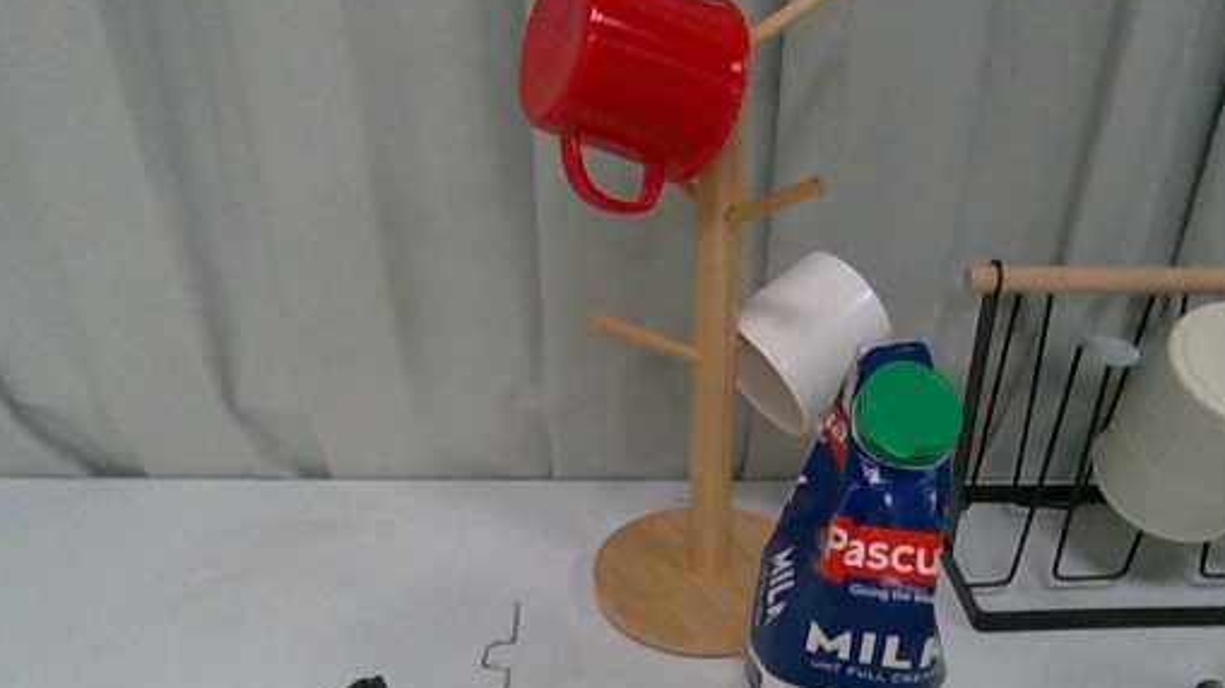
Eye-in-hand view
which of the green cap and the small white mug at (1209, 422) does the camera see from farther away
the small white mug
will need to grip the green cap, how wide is it
about 3.2cm
Camera-to-cup at (631, 73) range?
about 35.7cm
